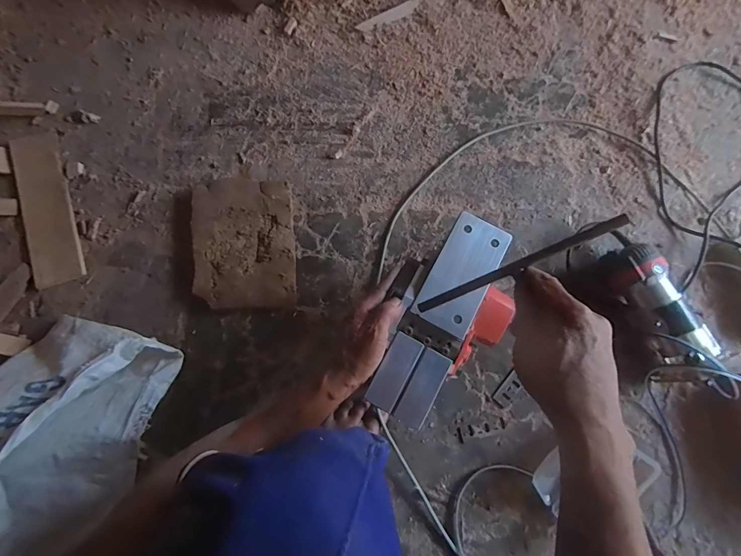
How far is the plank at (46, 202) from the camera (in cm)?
64.5
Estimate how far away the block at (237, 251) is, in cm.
63.1
